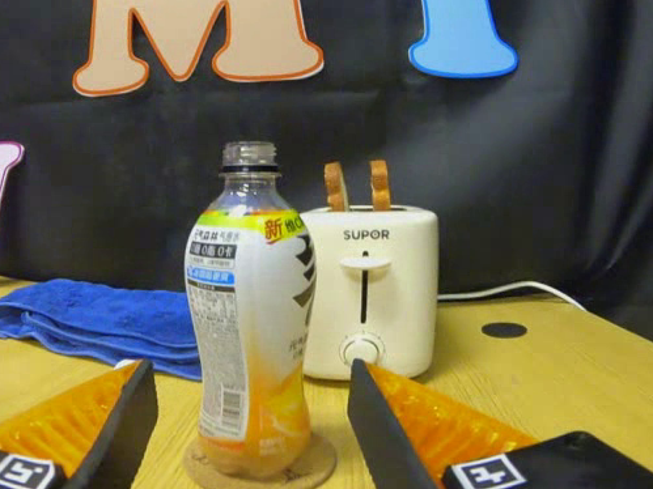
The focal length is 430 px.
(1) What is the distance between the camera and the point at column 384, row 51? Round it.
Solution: 21 inches
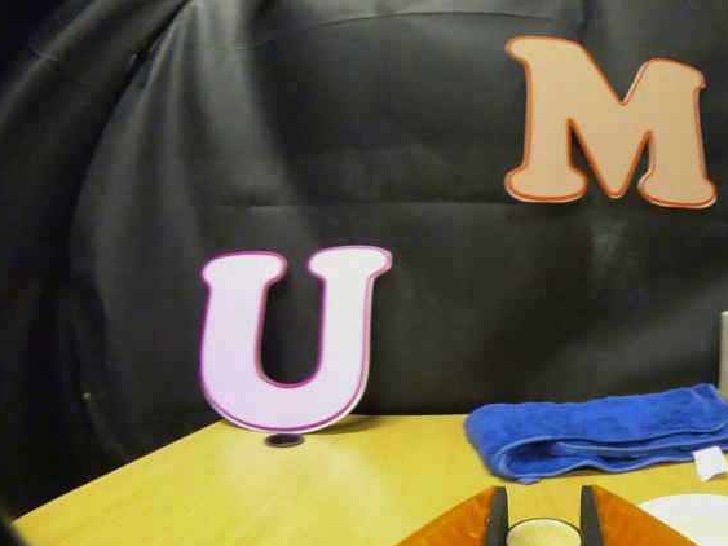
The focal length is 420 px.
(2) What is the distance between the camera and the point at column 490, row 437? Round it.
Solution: 15 inches
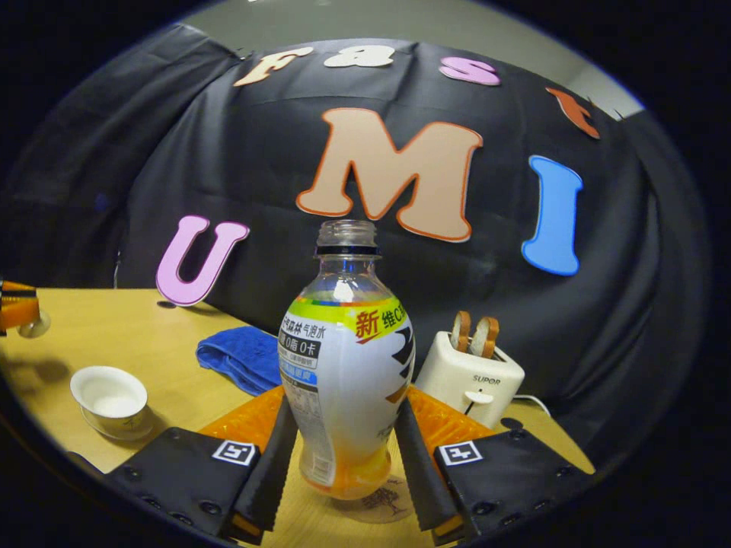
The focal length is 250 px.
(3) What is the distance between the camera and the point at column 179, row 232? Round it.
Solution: 25 inches
